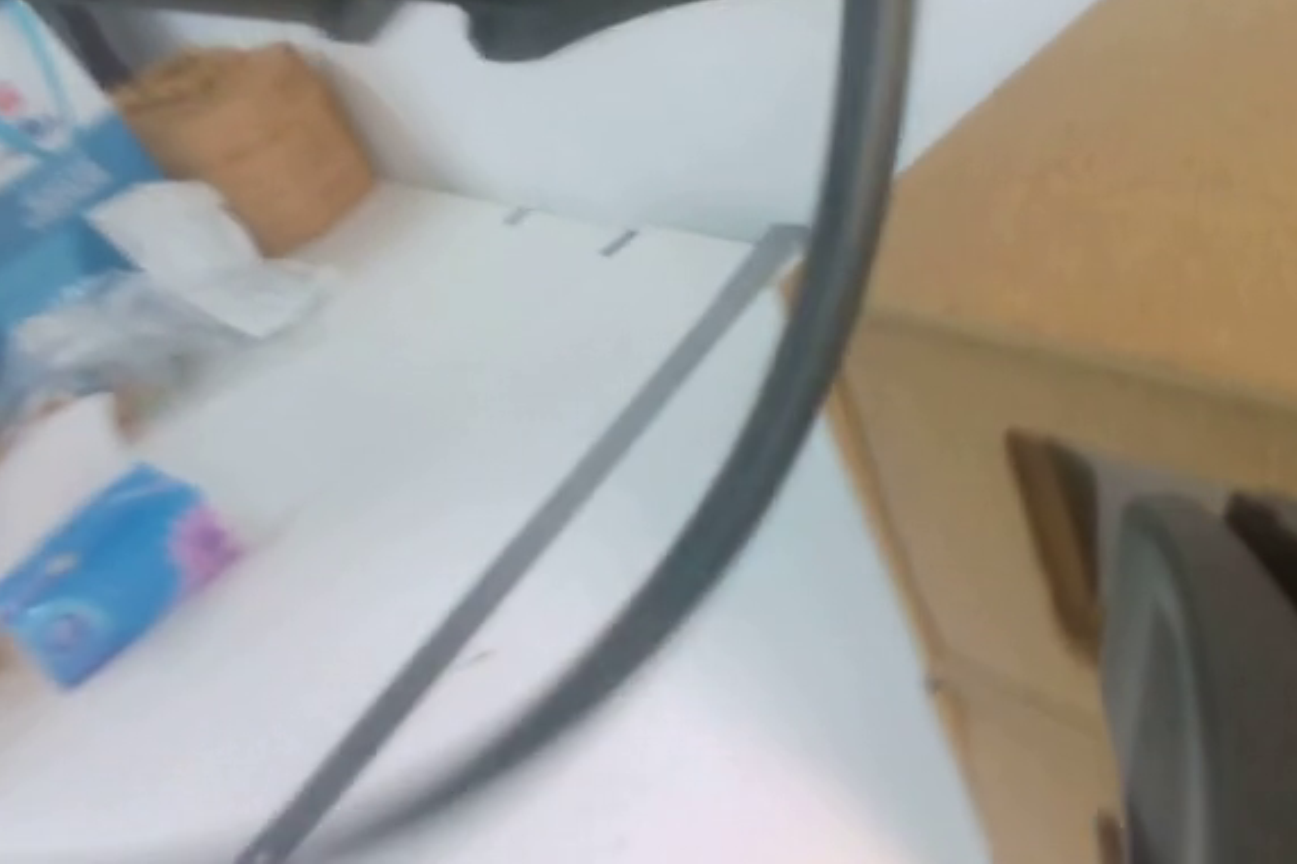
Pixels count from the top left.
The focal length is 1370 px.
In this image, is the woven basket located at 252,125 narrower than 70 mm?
no
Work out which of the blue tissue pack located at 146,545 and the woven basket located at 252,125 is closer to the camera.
the blue tissue pack
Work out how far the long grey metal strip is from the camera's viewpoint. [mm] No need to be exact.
around 687 mm
